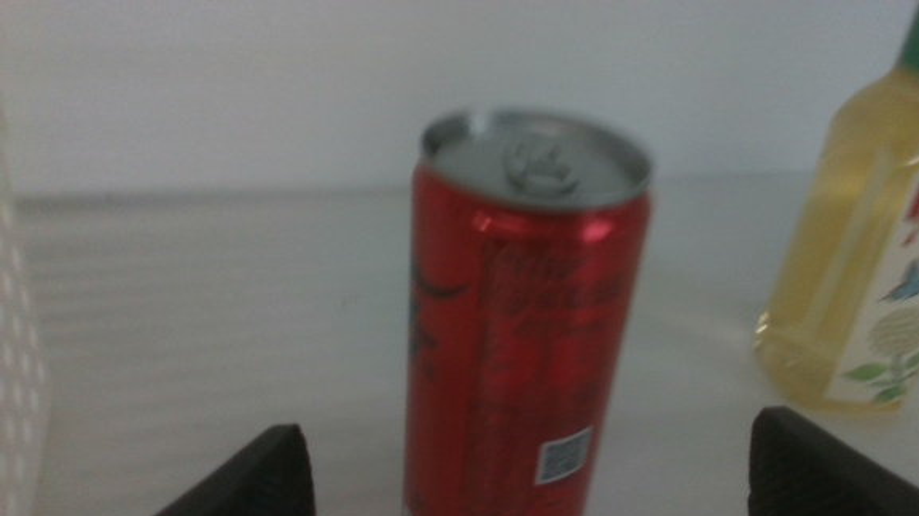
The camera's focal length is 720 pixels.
Prompt: In a pixel editor, which arrow, right or left, would you hold to drag a marker placed on the tall yellow bottle at pixel (884, 239) over to the red drink can at pixel (526, 336)?
Response: left

Prompt: If the arm reached for the image centre instead of the tall yellow bottle at pixel (884, 239), which way would it need to shift to reach the tall yellow bottle at pixel (884, 239), left or right?
Response: right

Prompt: Would the tall yellow bottle at pixel (884, 239) need a longer hook than the red drink can at pixel (526, 336) to pull it in to the camera?
Response: yes

